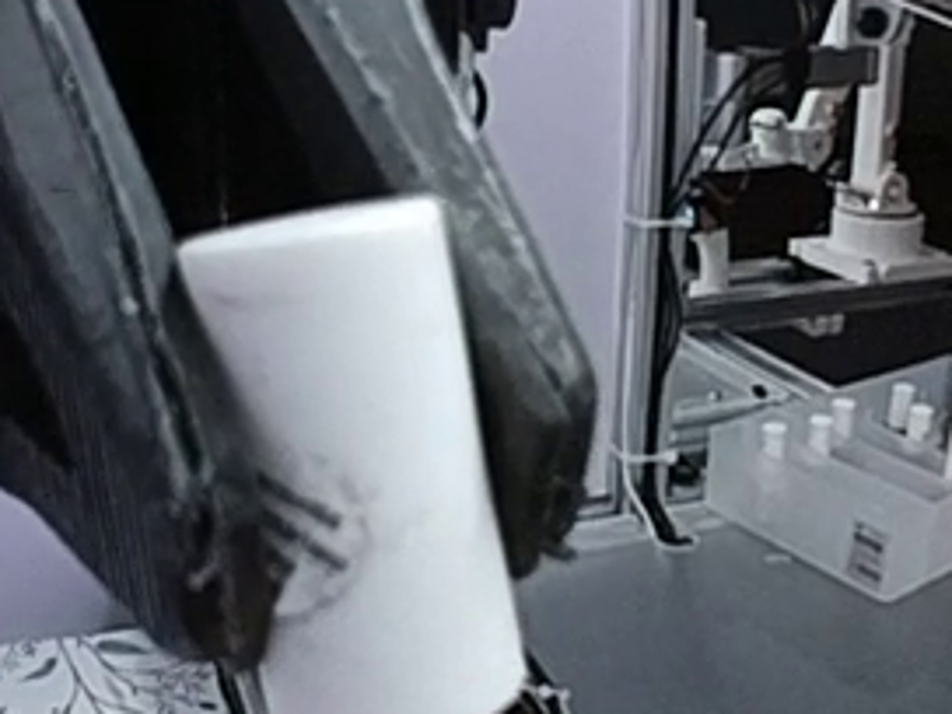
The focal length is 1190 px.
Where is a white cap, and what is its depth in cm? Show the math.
Pixel: (334, 309)
Edges: (268, 499), (481, 456)
Size in the image = √((481 - 268)² + (499 - 456)²) = 217 px
Real size ≈ 1.3 cm
Distance from the camera = focal length × real size / size in the image = 1190 × 1.3 / 217 = 7.1 cm
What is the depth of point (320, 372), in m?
0.07
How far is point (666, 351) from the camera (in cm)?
75.4
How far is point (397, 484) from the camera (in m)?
0.07
